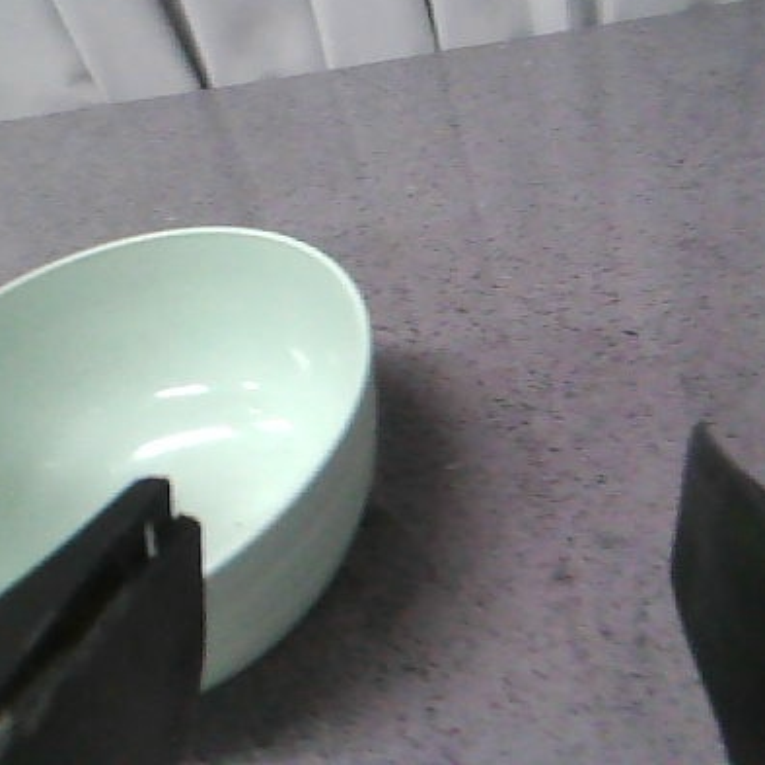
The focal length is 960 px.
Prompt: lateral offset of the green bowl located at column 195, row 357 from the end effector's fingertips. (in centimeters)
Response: 10.2 cm to the left

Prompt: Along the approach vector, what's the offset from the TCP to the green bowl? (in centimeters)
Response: 28.8 cm

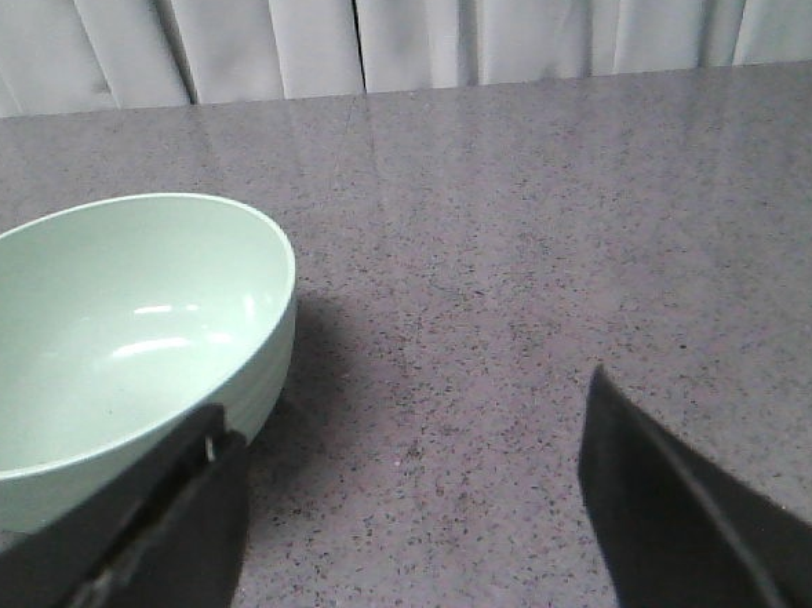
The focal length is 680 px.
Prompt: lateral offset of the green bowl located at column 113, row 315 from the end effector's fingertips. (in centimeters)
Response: 17.5 cm to the left

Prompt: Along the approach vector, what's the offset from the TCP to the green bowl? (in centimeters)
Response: 27.4 cm

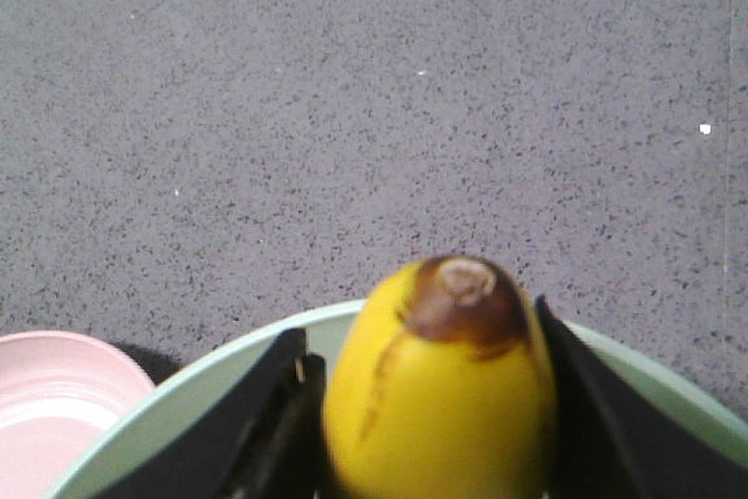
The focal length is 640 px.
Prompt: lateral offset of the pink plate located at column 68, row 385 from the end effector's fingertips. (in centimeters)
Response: 15.1 cm to the left

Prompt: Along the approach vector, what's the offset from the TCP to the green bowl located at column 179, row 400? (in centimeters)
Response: 3.9 cm

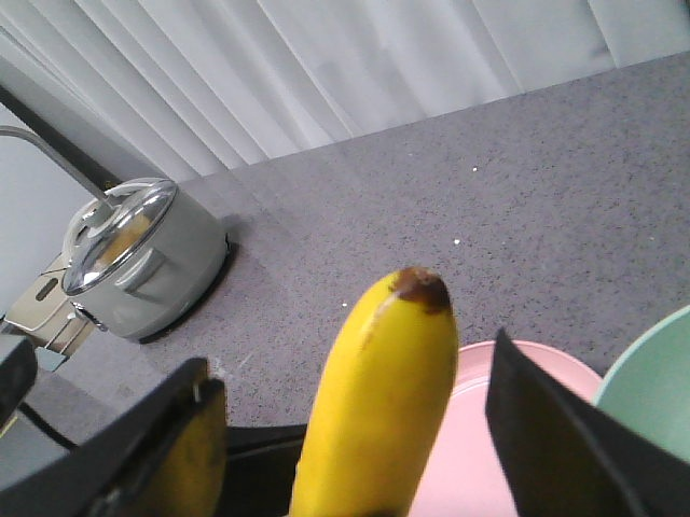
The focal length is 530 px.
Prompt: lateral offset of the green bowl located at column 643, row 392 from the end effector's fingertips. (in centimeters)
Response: 14.8 cm to the right

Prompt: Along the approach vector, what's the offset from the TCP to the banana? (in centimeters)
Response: 0.8 cm

